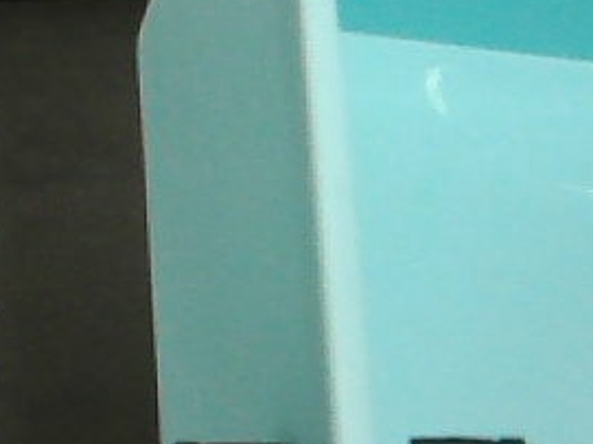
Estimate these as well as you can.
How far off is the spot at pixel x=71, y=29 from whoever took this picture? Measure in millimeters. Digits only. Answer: 788
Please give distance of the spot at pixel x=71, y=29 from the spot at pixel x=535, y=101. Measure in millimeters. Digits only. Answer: 600
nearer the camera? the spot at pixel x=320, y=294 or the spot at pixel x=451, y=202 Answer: spot at pixel x=320, y=294
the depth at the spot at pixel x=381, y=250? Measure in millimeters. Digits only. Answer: 216
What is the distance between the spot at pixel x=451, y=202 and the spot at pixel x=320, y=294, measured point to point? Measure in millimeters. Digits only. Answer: 119
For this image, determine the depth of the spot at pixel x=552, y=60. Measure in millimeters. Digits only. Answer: 245
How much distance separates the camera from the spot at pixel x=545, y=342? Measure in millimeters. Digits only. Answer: 220
